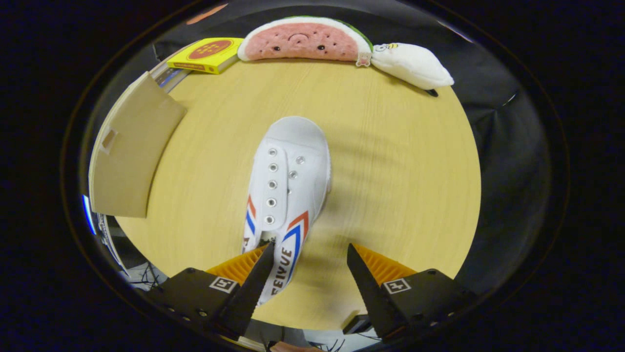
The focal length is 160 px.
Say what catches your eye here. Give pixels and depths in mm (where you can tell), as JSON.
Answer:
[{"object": "watermelon-slice plush", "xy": [305, 41]}, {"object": "round wooden table", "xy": [400, 171], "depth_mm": 207}, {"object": "yellow book", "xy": [207, 53]}, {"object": "white plush", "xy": [412, 63]}, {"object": "beige storage box", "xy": [127, 161]}, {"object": "white canvas shoe", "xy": [288, 171]}]

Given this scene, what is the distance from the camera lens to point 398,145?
0.711 feet

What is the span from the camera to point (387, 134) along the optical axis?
22.1cm

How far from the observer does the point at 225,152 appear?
0.689 feet

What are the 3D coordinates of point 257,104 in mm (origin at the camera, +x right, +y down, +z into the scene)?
(-107, -155, 239)

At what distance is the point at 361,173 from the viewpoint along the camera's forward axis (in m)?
0.205

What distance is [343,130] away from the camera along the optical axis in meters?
0.220

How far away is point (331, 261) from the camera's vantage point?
17.2 centimetres

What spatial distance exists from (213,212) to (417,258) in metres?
0.311

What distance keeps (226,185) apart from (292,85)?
23.9 cm

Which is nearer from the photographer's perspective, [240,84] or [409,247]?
[409,247]

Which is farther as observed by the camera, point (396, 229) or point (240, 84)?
point (240, 84)

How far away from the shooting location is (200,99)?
242 millimetres

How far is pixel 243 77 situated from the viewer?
26.1cm

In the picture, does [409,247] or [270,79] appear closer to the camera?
[409,247]

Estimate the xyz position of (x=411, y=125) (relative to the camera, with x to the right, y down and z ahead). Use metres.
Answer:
(0.170, -0.113, 0.229)

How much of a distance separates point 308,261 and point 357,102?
289 mm

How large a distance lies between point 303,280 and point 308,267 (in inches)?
0.95
